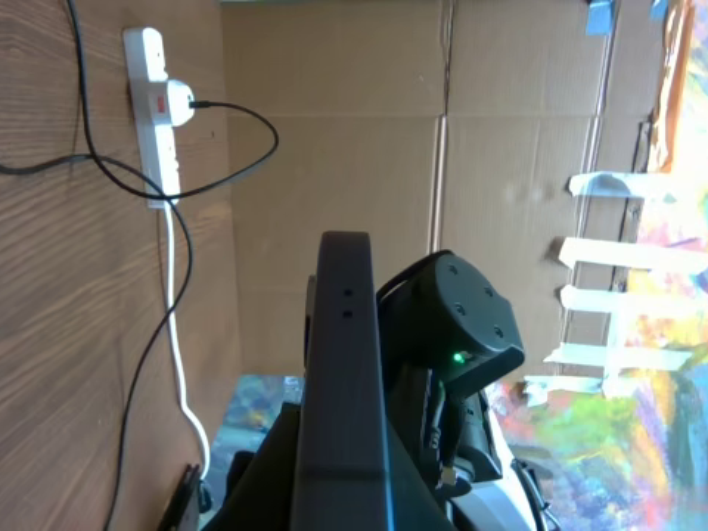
What distance separates pixel 161,24 from the camera in centimetres? Digits only. 61.8
What distance separates pixel 112,112 from the camera in centimetres? Digits only. 48.9
What distance separates pixel 295,196 from the camera in centimetres? Digits only. 101.8
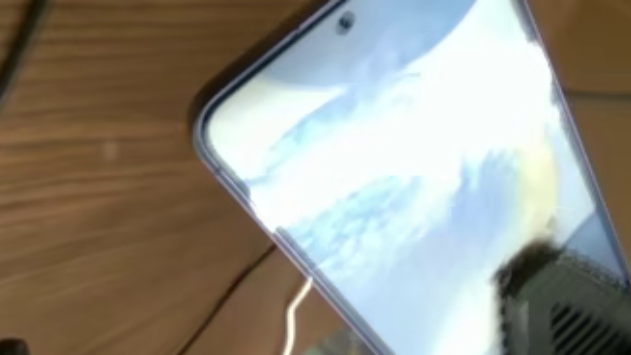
What distance separates pixel 375,207 from the camera in centimetres? Digits only. 14.7
What distance separates pixel 361,78 from the camera in centimetres? Digits only. 13.0
What distance separates pixel 469,95 from the camera in centimetres? Digits only. 14.3
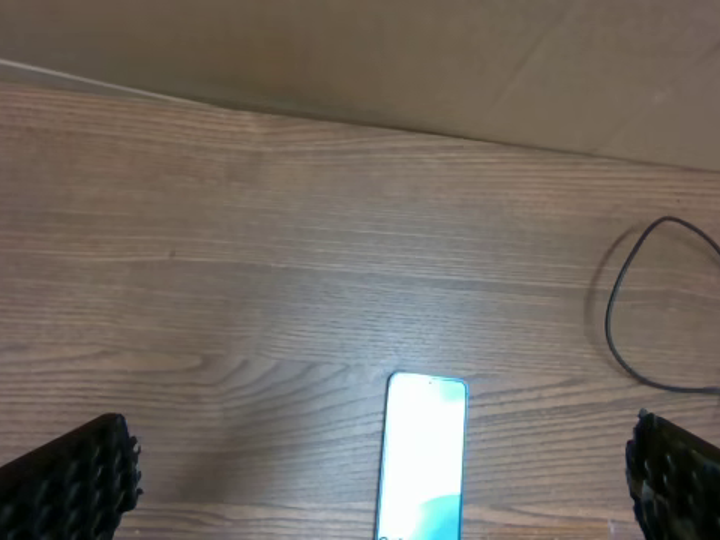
What distance separates pixel 234,131 from the camera in centimetres? Digits only. 50.4
What distance separates pixel 255,348 from the camera in centimetres? Digits only. 45.0
What distance separates pixel 59,54 from the camera in centimetres? Digits only. 49.0
